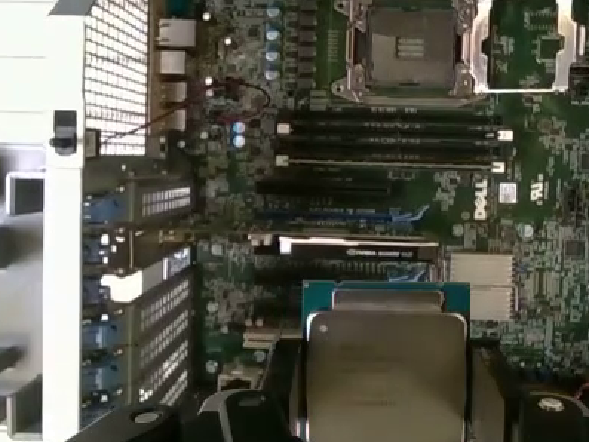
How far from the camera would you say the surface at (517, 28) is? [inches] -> 14.6 in.
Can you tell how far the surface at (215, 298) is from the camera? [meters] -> The camera is 0.412 m from the surface at (215, 298).
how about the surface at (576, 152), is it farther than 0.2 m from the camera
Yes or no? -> yes
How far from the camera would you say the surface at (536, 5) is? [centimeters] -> Approximately 36.7 cm.
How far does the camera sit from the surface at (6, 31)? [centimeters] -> 43.1 cm, roughly.
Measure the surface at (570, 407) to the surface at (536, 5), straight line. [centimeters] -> 33.4 cm or so.
